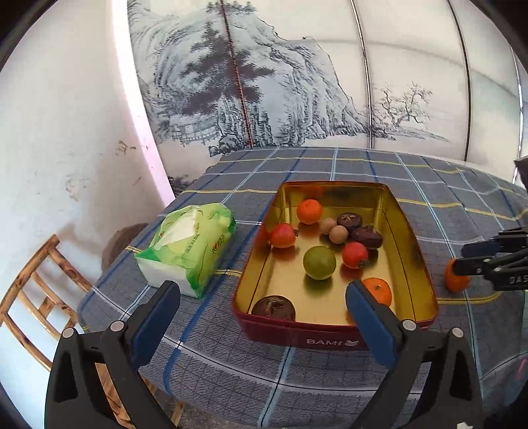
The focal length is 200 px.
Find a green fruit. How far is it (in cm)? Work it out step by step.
Position in the image: (319, 259)
Edge pixels: (319, 246), (319, 280)
Size in the image = 280 - 246 = 34 px
Real size: about 3.6 cm
Distance = focal length * real size / size in the image = 200 * 3.6 / 34 = 21.2 cm
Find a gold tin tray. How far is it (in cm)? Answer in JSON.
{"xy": [274, 271], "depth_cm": 23.9}
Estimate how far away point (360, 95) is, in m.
0.590
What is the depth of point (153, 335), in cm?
7.0
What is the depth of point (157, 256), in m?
0.211
